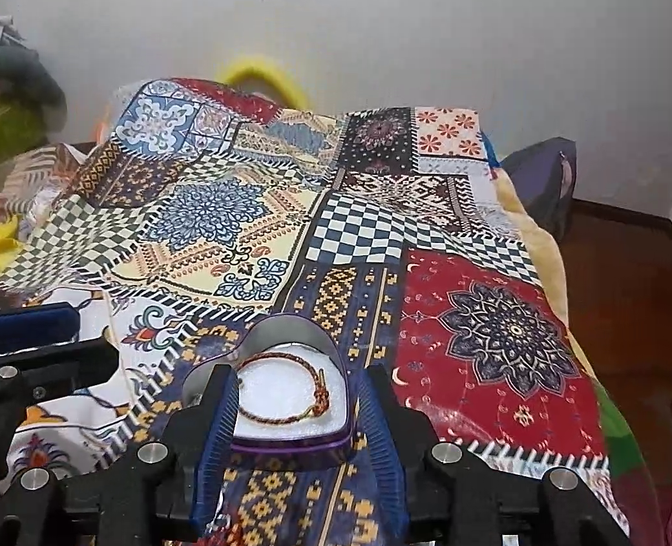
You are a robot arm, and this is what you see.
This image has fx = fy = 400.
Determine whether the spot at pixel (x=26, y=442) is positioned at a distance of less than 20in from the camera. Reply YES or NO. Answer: YES.
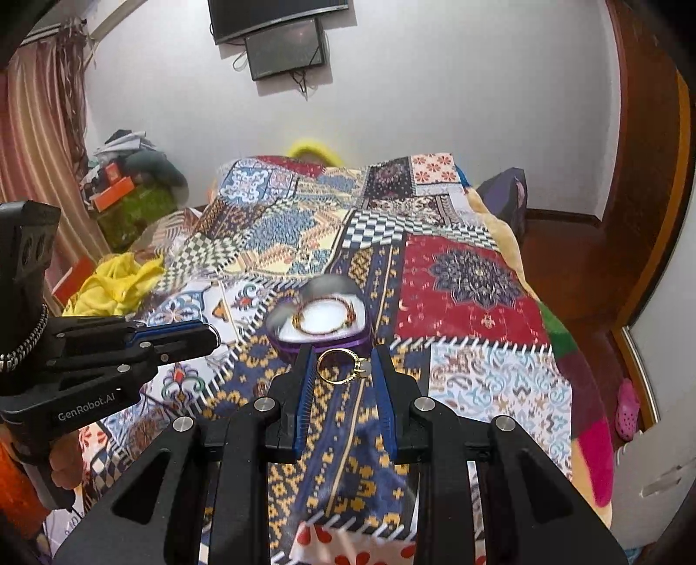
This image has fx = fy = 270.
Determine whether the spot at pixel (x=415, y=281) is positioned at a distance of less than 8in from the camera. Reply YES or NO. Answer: NO.
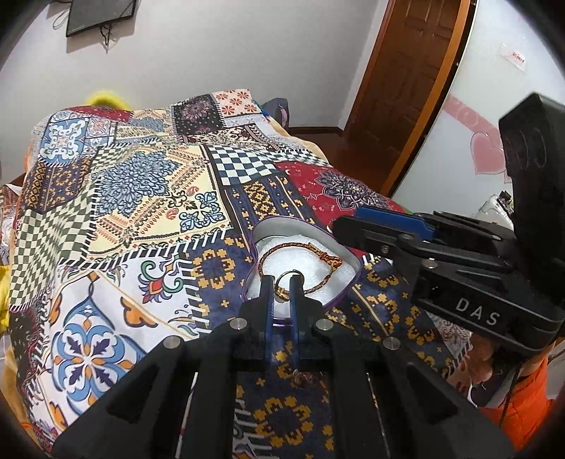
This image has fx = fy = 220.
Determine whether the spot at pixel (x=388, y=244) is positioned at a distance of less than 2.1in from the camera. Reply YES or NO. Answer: NO.
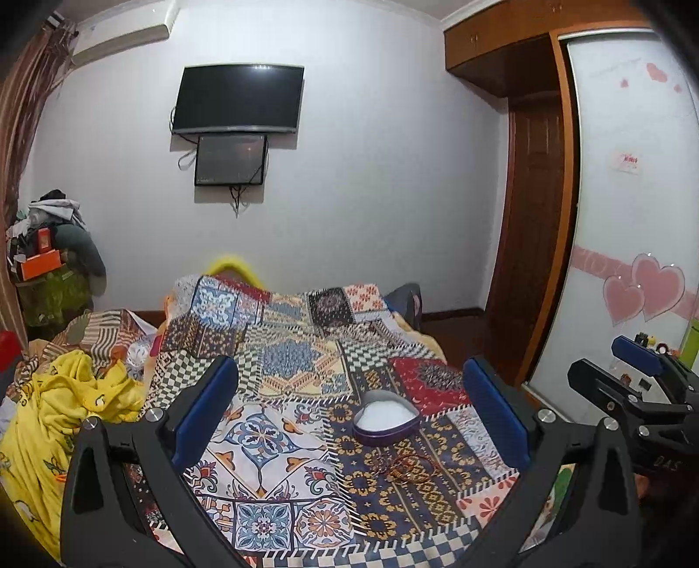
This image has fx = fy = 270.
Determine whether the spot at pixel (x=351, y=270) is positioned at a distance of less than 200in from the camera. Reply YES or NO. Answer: YES.
